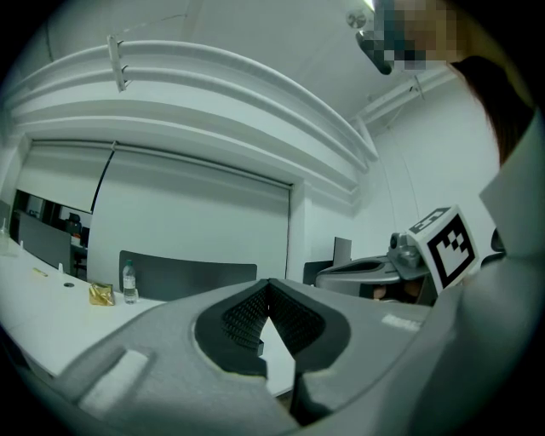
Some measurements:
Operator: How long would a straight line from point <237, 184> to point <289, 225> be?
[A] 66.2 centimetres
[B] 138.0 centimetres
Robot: A
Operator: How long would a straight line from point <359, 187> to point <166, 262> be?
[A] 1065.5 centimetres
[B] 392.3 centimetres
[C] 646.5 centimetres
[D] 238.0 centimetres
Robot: D
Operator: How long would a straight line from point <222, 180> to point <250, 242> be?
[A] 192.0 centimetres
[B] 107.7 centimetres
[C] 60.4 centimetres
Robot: C
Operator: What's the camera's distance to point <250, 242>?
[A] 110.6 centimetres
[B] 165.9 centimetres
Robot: A
